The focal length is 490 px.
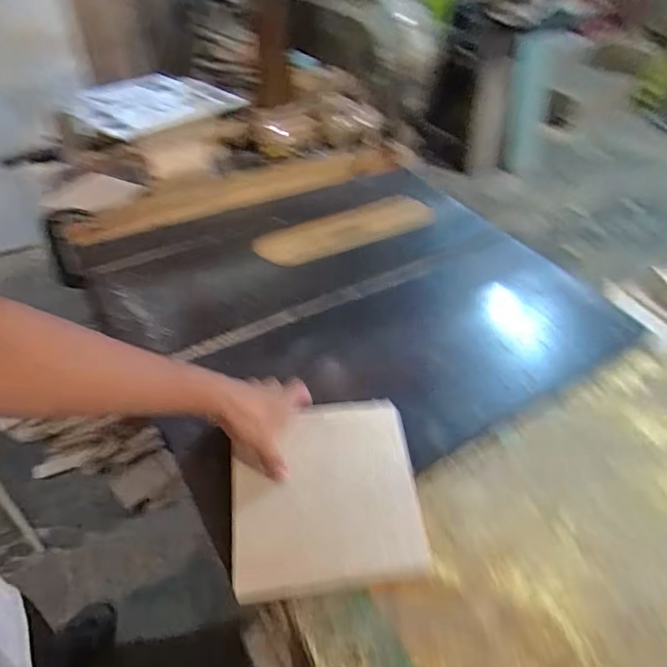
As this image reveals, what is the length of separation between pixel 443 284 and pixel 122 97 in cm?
75.7

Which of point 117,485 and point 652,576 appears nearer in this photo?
point 652,576

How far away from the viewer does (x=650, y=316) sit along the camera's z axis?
876 millimetres

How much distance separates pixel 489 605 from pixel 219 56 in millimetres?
2409

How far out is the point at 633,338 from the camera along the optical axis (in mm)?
814

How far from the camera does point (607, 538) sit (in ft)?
1.819

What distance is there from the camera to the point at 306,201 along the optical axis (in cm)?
107.1

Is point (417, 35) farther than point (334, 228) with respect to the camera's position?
Yes

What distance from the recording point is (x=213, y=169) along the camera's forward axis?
3.557 ft

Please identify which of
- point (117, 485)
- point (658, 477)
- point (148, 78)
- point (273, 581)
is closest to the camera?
point (273, 581)

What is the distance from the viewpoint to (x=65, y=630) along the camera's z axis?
122.1 centimetres

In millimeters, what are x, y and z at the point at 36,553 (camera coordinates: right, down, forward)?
(-808, 600, 1344)

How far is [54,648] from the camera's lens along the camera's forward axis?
118.9 centimetres

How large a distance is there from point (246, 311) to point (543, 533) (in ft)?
1.703

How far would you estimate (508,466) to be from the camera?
2.030 feet

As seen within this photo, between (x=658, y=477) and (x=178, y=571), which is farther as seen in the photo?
(x=178, y=571)

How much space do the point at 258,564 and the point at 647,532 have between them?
1.435ft

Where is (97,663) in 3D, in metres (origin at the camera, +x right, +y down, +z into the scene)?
(-0.565, 0.789, 1.180)

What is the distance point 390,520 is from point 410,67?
1.216 m

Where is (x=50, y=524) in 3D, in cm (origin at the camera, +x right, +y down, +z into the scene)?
(-80.9, 54.8, 141.3)

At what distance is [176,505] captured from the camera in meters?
1.457

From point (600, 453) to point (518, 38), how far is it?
2.365 meters

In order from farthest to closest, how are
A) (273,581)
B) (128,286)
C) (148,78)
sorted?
(148,78), (128,286), (273,581)
